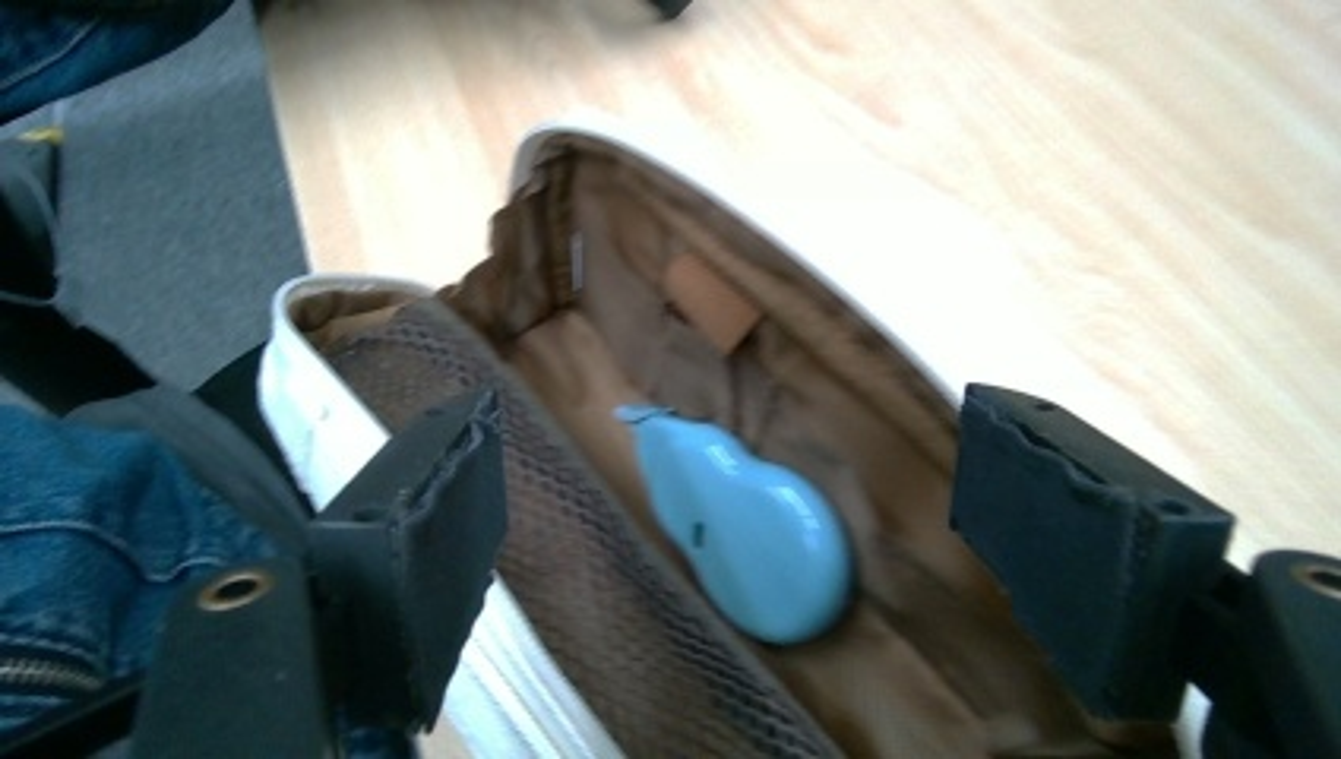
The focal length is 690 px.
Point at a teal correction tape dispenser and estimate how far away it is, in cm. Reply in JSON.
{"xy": [751, 526], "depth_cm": 19.0}
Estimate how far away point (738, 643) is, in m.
0.161
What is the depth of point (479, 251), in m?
0.277
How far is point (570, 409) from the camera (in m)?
0.241
